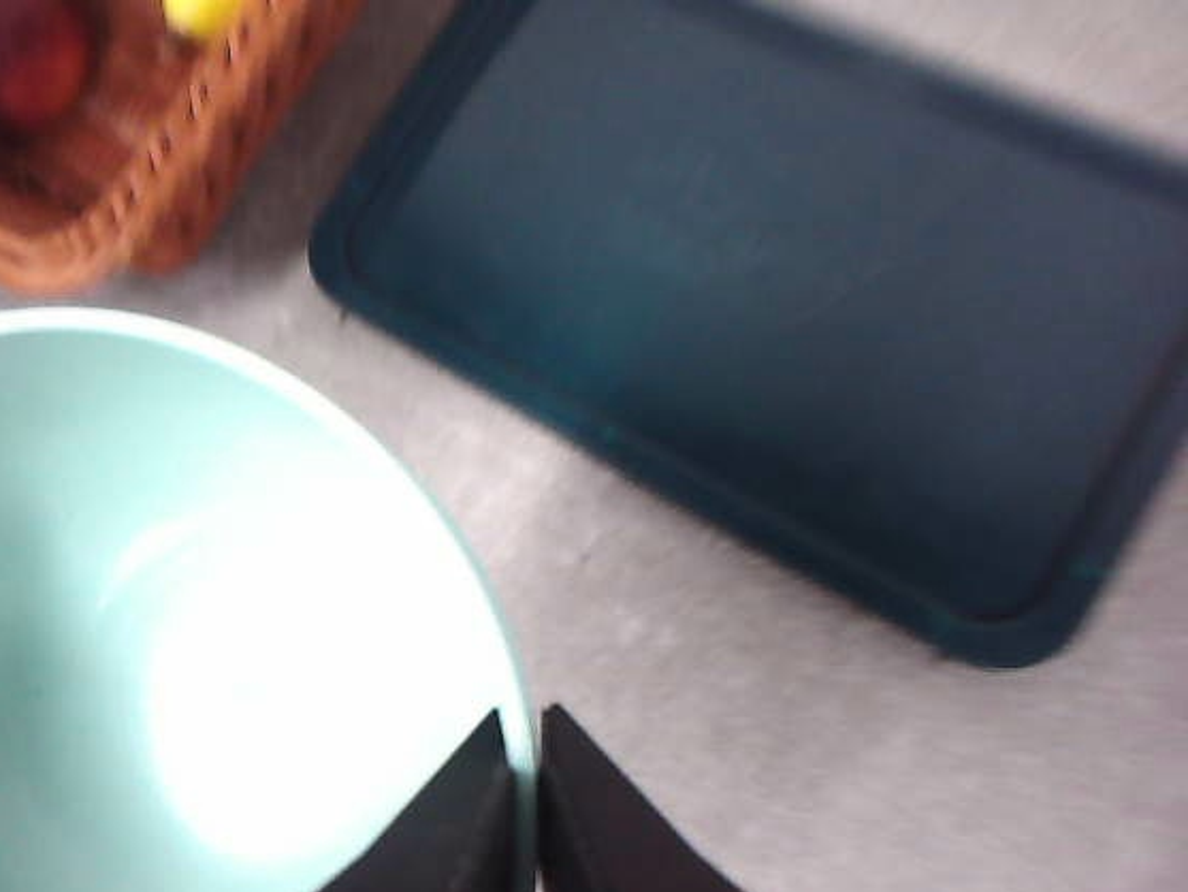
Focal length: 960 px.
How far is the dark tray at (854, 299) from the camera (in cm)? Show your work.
Physical size ≈ 15.6 cm
Opposite edges: (663, 489), (902, 61)
Apparent size = sqrt((902 - 663)^2 + (489 - 61)^2) = 490 px
Distance from the camera = focal length * physical size / apparent size = 960 * 15.6 / 490 = 30.6 cm
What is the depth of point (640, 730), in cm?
27.9
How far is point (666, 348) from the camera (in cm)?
29.9
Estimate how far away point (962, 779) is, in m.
0.26
